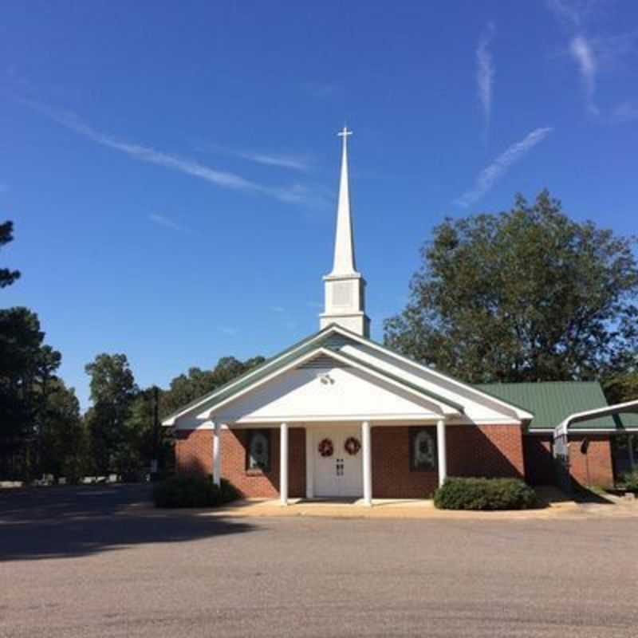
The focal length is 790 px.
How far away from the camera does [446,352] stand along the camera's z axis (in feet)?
152

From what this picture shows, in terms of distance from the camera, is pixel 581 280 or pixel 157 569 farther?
pixel 581 280

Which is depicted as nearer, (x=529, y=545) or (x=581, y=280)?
(x=529, y=545)

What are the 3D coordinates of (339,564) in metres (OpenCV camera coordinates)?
(0.29, 3.45, 11.05)

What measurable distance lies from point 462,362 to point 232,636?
4014 centimetres

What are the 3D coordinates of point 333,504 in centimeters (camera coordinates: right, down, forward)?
(43, 543, 2302)

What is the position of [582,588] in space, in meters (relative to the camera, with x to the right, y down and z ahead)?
(3.04, 3.11, 9.06)

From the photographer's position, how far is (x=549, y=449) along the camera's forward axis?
30734 mm

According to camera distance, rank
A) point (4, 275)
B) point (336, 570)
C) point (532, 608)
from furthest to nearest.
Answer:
point (4, 275) > point (336, 570) > point (532, 608)

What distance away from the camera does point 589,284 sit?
4503 cm

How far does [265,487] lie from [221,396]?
330 centimetres

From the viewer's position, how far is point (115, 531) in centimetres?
1616

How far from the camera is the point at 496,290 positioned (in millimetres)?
46000

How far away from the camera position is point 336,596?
857cm

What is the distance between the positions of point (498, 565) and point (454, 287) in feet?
121

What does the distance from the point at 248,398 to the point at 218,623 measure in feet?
55.7

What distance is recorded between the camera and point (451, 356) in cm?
4622

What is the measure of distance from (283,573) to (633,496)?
1916cm

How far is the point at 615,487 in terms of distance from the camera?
29.4 m

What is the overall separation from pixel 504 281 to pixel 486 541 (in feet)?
108

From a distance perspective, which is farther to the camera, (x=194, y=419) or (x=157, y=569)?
(x=194, y=419)

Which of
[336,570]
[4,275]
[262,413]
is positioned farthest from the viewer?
[4,275]

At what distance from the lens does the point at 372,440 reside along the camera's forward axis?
2533 centimetres
